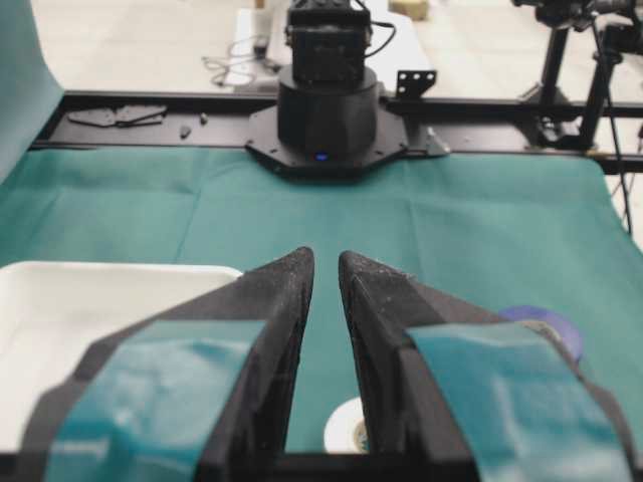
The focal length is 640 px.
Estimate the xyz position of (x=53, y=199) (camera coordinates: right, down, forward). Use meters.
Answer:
(-0.276, -0.041, 0.686)

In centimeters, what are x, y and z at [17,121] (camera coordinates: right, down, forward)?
(-34.0, -13.5, 74.0)

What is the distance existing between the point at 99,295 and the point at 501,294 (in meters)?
0.349

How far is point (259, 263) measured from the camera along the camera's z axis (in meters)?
0.600

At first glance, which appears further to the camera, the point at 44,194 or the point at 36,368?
the point at 44,194

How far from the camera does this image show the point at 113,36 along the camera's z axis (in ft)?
7.920

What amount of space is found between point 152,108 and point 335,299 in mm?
475

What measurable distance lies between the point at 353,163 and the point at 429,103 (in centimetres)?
23.2

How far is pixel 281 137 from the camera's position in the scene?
0.777m

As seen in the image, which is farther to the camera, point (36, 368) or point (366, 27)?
point (366, 27)

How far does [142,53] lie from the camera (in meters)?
2.259

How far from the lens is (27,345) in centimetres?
50.0

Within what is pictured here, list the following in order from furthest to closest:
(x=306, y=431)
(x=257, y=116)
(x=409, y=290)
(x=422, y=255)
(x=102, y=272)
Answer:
(x=257, y=116)
(x=422, y=255)
(x=102, y=272)
(x=306, y=431)
(x=409, y=290)

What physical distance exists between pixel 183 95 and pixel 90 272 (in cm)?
44.4

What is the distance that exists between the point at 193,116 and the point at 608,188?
53.4 cm

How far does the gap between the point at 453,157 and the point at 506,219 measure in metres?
0.145

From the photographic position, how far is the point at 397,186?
0.728 metres

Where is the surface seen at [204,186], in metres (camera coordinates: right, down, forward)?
(-0.119, -0.057, 0.719)

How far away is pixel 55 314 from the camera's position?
1.742 ft

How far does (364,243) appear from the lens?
2.070 feet

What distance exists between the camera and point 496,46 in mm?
2419

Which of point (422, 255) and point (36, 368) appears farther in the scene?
point (422, 255)

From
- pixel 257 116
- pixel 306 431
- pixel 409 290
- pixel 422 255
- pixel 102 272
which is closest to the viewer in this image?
pixel 409 290
